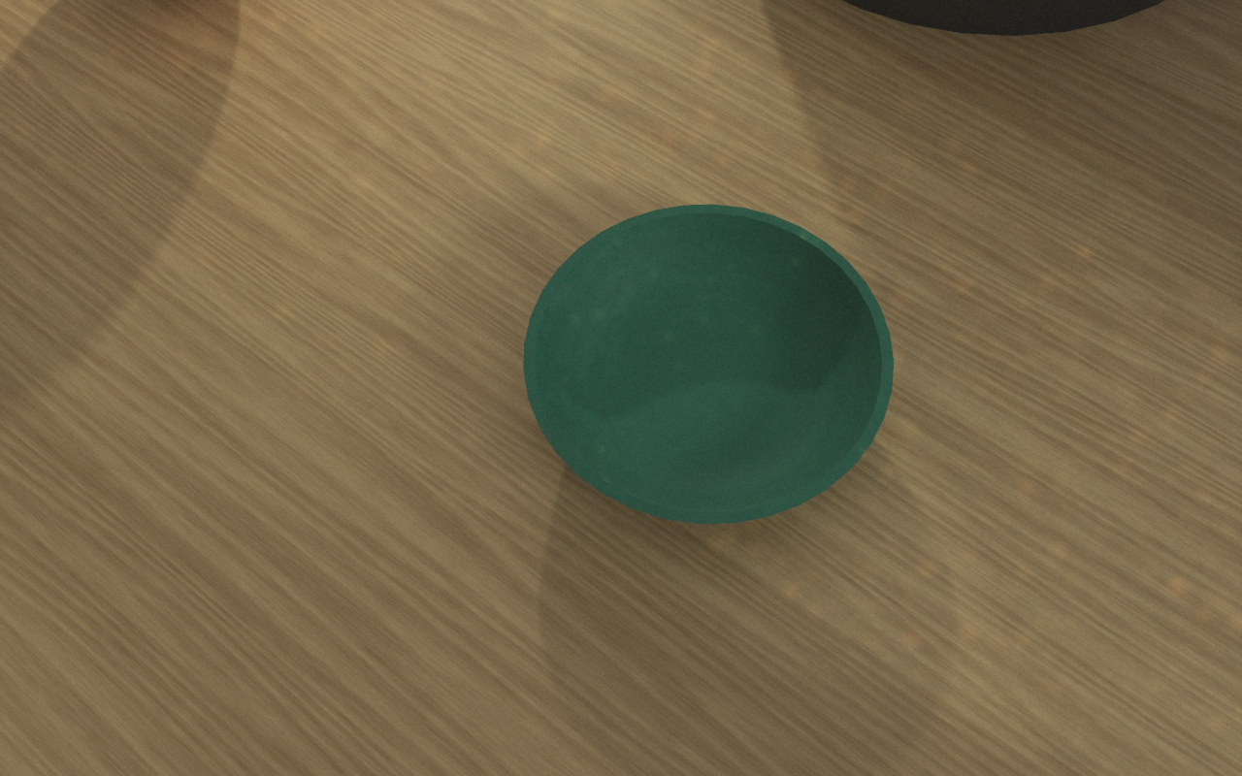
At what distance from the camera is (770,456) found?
31.0 cm

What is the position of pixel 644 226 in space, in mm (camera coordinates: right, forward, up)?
(7, 328, 45)

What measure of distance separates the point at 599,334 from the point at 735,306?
4.0cm

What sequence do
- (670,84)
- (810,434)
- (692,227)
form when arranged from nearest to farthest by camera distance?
(810,434), (692,227), (670,84)

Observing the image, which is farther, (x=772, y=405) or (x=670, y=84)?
(x=670, y=84)

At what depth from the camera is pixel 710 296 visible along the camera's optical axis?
1.096 ft

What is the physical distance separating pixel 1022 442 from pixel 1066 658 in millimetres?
58

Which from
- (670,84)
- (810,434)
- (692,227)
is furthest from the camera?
(670,84)

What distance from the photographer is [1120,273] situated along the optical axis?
340 mm

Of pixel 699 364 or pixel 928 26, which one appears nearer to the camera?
pixel 699 364

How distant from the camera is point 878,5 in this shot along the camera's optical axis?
15.26 inches

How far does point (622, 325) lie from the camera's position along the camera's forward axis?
33.0 cm

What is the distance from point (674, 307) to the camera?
1.093ft

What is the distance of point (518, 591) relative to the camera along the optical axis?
11.76 inches

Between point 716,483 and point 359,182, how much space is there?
149 millimetres

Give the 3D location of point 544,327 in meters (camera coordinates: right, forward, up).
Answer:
(-0.020, 0.314, 0.016)

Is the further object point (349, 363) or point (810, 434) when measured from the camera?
point (349, 363)

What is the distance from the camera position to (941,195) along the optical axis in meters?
0.355

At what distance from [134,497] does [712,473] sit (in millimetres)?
154

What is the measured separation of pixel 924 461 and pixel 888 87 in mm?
131

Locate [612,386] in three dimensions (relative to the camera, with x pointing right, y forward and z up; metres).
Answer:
(-0.002, 0.322, 0.000)

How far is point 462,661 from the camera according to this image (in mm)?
291

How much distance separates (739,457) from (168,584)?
151 millimetres
